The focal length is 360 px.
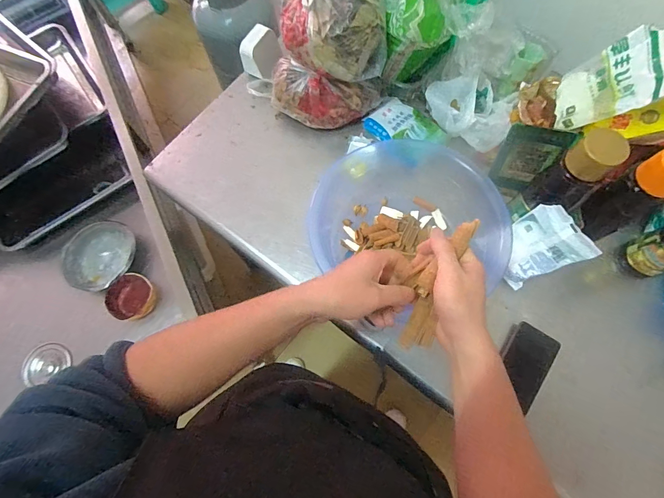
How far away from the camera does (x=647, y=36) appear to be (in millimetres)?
571

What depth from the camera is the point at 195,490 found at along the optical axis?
1.125ft

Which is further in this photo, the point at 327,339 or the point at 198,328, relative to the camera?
the point at 327,339

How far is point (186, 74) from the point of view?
148.9 centimetres

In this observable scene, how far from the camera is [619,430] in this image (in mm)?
638

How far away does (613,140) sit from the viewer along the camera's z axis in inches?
18.24

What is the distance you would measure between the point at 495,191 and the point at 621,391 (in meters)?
0.429

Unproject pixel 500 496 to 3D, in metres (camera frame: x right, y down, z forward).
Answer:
(0.145, 0.213, 0.313)

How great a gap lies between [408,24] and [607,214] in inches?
16.98

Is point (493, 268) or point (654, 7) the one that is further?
point (654, 7)

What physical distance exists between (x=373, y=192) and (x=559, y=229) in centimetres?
33.4

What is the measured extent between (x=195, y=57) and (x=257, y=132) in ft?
3.285

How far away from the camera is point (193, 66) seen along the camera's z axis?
4.868 feet

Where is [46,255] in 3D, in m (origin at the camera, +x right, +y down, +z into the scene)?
(-0.638, 0.014, 0.815)

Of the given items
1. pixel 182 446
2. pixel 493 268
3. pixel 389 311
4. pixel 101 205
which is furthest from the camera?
pixel 101 205

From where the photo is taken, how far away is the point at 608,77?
61.3cm

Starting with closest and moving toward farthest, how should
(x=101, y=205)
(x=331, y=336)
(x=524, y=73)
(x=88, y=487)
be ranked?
(x=88, y=487)
(x=524, y=73)
(x=101, y=205)
(x=331, y=336)

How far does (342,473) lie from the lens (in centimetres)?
37.9

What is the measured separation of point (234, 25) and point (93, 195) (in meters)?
0.671

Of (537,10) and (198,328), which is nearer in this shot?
(198,328)

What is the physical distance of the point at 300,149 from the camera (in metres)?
0.742

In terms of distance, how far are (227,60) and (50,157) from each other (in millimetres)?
624

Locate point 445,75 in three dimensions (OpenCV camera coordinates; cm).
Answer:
(22.5, -34.4, 72.4)
